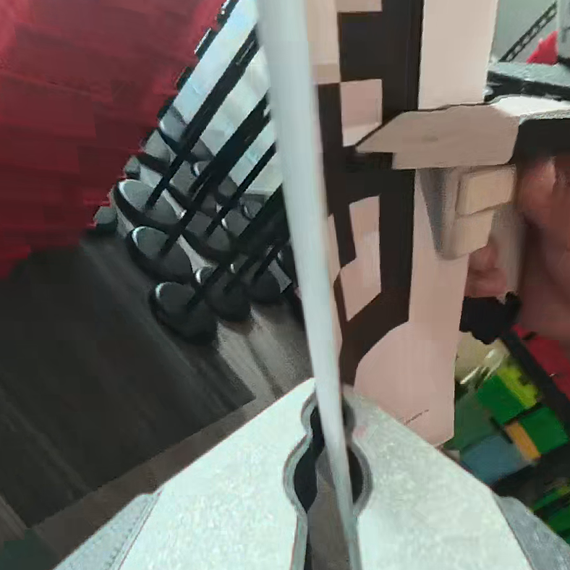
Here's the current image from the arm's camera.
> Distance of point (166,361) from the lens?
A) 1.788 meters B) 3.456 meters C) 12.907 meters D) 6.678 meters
A
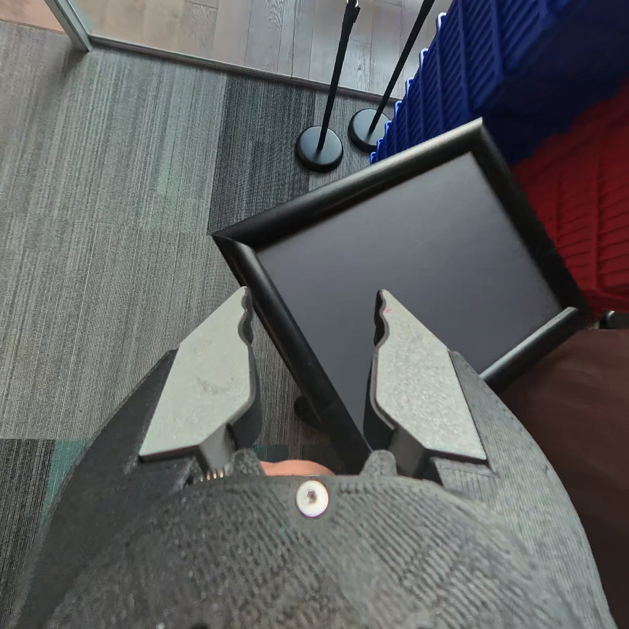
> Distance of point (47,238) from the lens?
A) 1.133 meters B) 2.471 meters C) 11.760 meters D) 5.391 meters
A
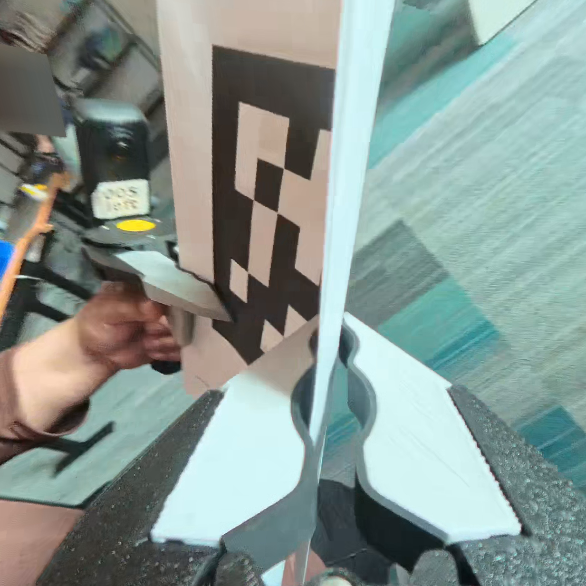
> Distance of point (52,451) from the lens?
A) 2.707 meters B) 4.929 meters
A
